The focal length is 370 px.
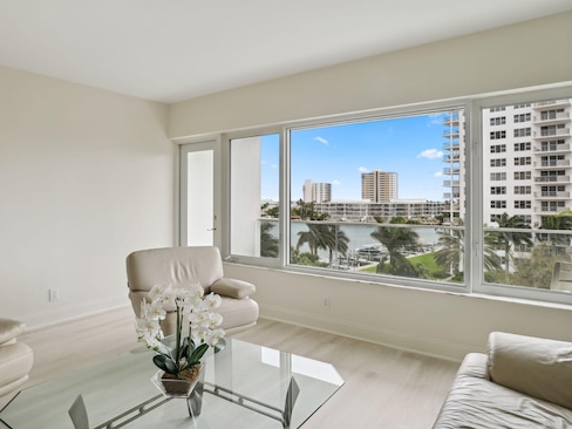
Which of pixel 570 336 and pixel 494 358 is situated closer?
pixel 494 358

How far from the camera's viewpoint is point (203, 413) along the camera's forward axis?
5.33 ft

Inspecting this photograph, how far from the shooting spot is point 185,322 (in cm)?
169

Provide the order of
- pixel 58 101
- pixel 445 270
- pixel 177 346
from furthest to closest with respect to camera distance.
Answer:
pixel 58 101 → pixel 445 270 → pixel 177 346

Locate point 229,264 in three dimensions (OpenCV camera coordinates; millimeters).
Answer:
(-691, 605, 4459)

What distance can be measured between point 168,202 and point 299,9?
325cm

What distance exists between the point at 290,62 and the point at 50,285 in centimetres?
332

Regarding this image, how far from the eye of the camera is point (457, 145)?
10.1ft

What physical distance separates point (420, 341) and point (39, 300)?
12.1 ft

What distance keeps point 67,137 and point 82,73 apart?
0.72 m

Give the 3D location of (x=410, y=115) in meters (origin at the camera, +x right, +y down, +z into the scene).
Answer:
(1.13, -0.89, 3.29)

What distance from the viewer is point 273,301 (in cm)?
403

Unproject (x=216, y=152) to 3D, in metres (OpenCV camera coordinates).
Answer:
(-0.88, -0.78, 4.62)

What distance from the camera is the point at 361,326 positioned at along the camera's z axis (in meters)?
3.41

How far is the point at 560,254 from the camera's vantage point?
268 centimetres

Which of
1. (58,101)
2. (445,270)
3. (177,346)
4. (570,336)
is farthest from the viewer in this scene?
(58,101)

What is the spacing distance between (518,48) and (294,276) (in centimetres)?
275

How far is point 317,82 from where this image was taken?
3.63m

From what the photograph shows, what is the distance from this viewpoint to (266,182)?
427 cm

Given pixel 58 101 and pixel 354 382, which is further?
pixel 58 101

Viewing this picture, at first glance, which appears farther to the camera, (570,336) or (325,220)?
(325,220)

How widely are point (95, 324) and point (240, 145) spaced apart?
2.53 meters

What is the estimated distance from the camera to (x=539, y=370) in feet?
5.35
